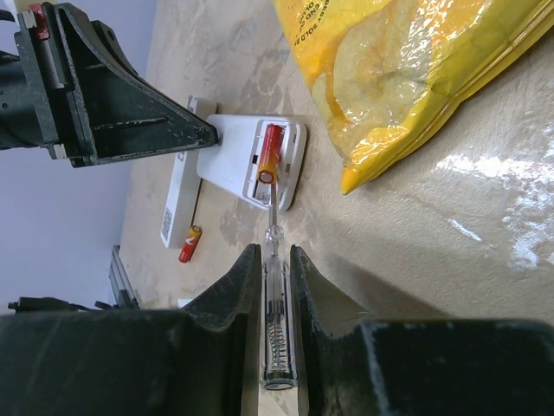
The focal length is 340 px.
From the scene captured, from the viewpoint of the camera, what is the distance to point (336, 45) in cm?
14.4

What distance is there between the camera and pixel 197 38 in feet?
1.297

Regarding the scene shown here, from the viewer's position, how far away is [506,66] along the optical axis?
100 millimetres

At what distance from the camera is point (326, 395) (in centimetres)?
5.9

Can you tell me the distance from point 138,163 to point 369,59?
59.7cm

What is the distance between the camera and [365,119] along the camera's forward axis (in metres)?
0.132

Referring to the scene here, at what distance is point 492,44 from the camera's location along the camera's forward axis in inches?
3.74

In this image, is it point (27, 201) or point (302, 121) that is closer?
point (302, 121)

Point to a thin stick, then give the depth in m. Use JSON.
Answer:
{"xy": [275, 316], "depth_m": 0.111}

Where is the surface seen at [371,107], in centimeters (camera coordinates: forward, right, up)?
(12.9, 3.3, 4.0)

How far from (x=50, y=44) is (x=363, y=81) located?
0.652 ft

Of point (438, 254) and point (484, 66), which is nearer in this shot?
point (484, 66)

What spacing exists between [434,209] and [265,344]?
0.076 meters

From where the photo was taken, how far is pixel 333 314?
7.6cm

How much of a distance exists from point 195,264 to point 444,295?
251mm

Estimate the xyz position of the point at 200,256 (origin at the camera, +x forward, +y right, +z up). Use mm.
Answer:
(315, -77, -40)

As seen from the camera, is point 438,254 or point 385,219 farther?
point 385,219

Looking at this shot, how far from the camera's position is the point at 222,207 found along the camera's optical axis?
11.15 inches
